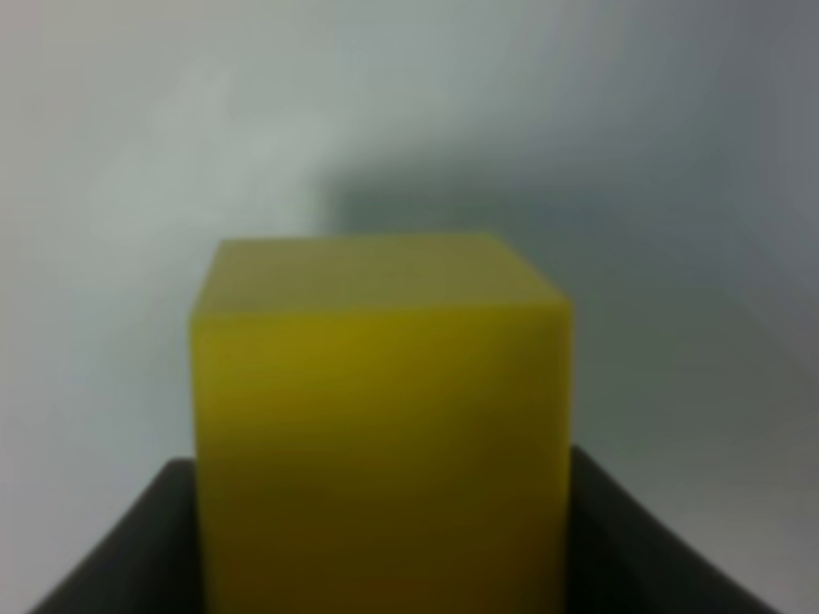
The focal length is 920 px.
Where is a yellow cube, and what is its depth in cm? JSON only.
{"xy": [382, 393], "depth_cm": 10.3}
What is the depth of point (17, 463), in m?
0.197
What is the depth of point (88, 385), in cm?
19.4
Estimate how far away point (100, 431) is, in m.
0.196
